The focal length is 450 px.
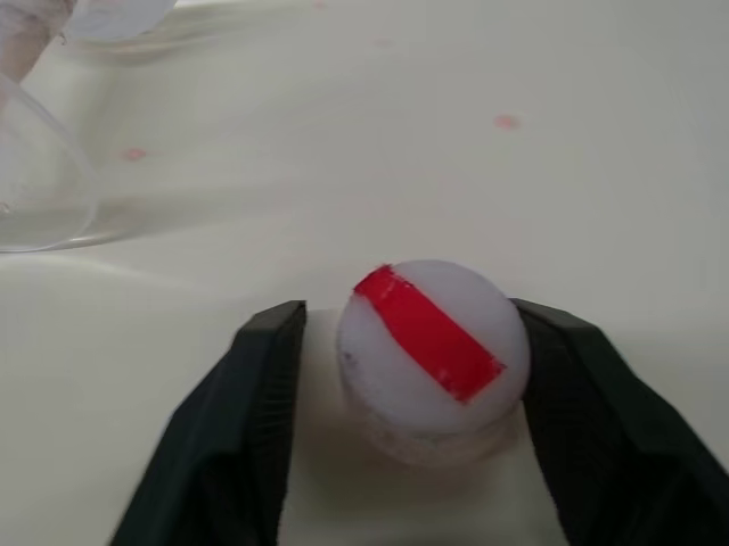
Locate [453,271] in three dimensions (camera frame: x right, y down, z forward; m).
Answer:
(0.019, 0.000, 0.090)

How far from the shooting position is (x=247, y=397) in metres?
0.064

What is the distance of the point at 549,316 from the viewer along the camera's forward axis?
8.4cm

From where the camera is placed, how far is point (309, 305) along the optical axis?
0.105 m

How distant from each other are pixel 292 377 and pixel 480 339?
0.112 feet

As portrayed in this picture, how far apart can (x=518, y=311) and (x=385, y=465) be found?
0.133ft

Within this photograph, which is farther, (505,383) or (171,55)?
(171,55)

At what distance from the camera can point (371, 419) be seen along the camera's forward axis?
81mm

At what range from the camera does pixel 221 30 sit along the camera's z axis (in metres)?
0.194

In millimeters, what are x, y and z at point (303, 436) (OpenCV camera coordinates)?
(-11, 33, 89)

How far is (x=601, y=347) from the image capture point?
7.2cm

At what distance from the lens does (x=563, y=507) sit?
70mm

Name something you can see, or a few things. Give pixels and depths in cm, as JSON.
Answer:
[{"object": "cap", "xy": [434, 354], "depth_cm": 7.6}]

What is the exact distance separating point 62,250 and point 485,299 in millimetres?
114

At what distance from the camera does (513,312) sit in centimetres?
8.6

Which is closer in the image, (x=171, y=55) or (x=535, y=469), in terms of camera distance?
(x=535, y=469)

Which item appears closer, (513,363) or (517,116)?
(513,363)

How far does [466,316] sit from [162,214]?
0.095 meters
